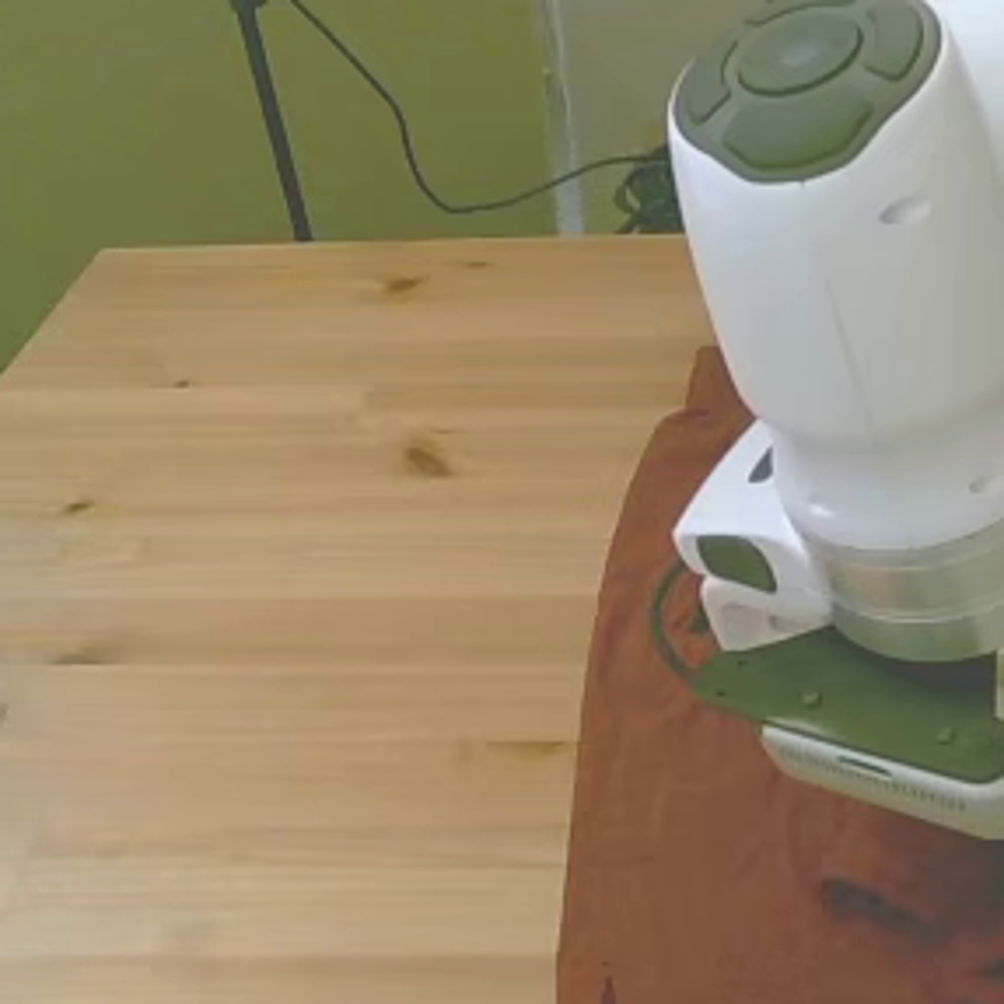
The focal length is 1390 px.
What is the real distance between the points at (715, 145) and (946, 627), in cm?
15.6
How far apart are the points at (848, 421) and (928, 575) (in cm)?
5.7
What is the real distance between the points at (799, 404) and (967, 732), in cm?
16.4
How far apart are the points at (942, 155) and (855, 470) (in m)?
0.090
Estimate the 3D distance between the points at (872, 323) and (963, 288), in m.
0.024
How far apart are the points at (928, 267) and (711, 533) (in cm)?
14.6
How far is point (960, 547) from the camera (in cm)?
37.7
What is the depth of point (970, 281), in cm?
34.0
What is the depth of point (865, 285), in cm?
33.2
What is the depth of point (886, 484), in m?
0.369
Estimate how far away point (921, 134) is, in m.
0.326
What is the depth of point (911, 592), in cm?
38.7
